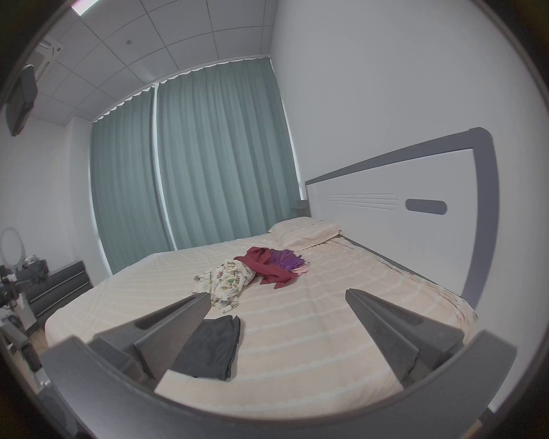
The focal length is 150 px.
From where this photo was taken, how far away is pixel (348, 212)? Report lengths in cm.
80.3cm
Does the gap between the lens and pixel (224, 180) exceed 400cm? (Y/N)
N
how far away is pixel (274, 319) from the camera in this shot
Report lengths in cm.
40.8cm
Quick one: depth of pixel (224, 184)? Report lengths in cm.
173.3cm
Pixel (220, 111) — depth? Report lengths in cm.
157.9cm
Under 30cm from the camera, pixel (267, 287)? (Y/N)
N
